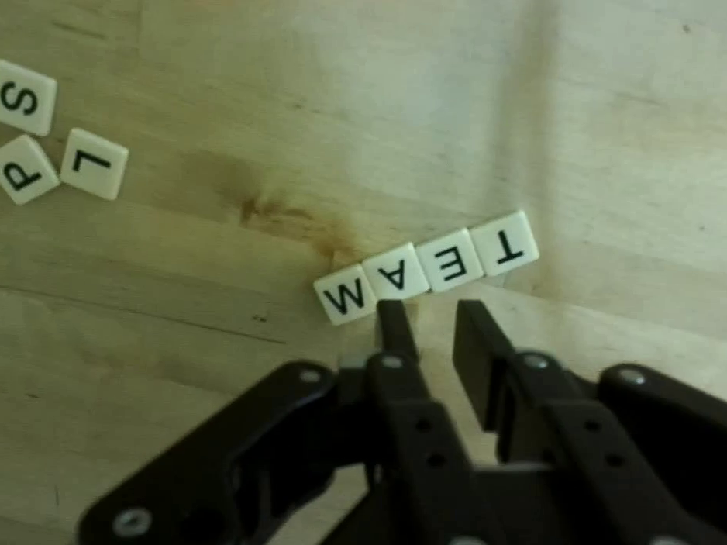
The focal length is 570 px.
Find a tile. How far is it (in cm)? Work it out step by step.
Position in the image: (22, 87)
Opposite edges: (11, 125), (31, 70)
Size in the image = √((31 - 11)² + (125 - 70)²) = 59 px
True size ≈ 1.9 cm
Distance from the camera = focal length · true size / size in the image = 570 · 1.9 / 59 = 18.4 cm
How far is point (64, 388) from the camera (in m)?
0.228
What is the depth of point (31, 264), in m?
0.206
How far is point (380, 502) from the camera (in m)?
0.088
